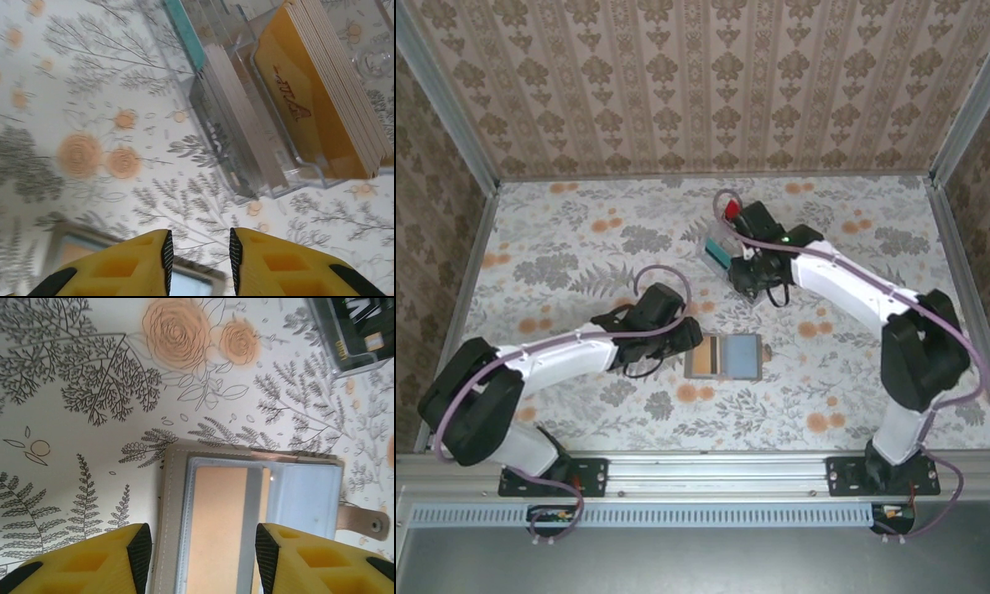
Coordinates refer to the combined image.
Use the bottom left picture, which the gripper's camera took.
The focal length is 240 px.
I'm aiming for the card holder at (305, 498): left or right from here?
right

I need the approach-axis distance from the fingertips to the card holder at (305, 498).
0.072 metres

